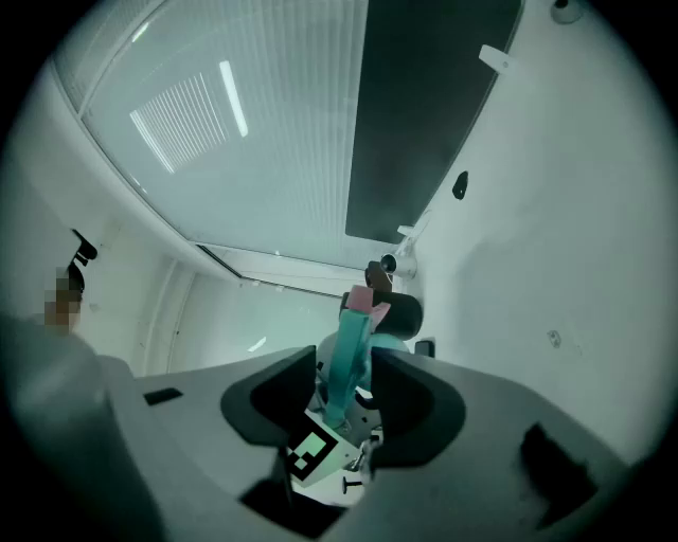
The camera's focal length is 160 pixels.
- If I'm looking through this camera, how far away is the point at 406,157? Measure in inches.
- 12.5 in.
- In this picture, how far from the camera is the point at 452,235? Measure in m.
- 0.304 m.
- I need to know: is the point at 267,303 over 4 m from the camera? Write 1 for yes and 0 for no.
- 0
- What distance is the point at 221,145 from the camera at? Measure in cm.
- 33.9 cm.
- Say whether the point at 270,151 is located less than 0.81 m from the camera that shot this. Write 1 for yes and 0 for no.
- 1
